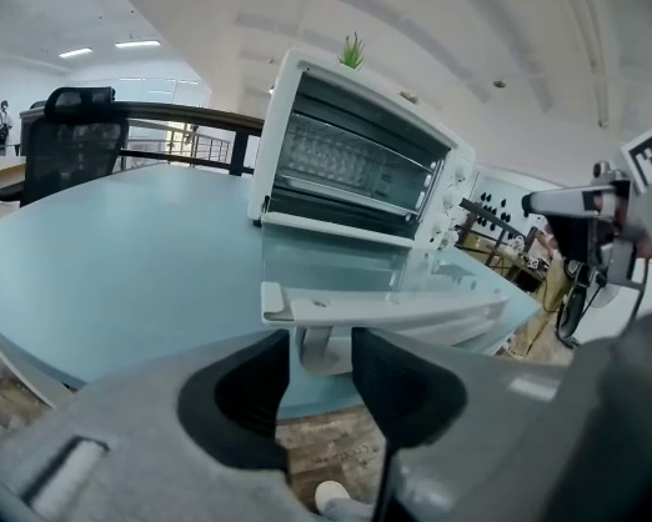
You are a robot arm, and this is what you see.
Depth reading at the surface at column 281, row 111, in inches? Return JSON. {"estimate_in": 7.8}
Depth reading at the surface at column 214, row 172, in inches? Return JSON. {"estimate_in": 25.2}
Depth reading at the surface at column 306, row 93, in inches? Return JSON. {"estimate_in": 8.9}
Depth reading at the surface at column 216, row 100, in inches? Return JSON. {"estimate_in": 117.8}
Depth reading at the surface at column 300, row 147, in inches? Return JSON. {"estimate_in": 10.2}
